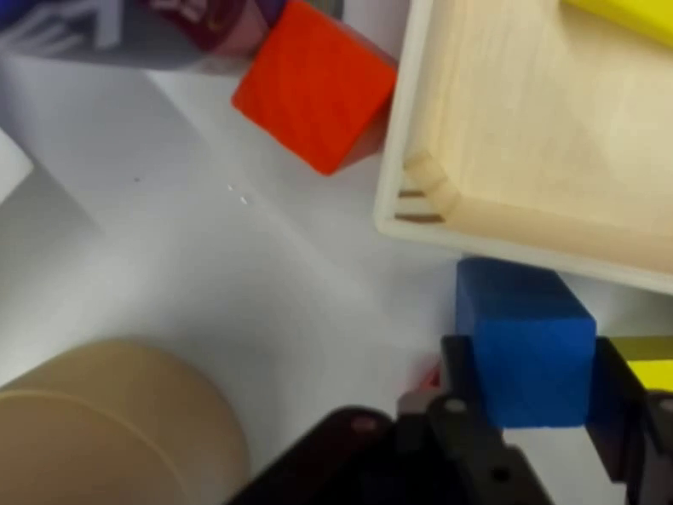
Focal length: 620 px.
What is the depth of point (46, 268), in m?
0.219
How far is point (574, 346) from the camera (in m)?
0.152
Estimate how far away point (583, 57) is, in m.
0.181
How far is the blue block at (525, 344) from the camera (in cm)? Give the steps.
True size: about 3.0 cm
Edge pixels: (471, 344), (595, 344)
Size in the image = 595 - 471 = 124 px
Distance = focal length * true size / size in the image = 620 * 3.0 / 124 = 15.0 cm
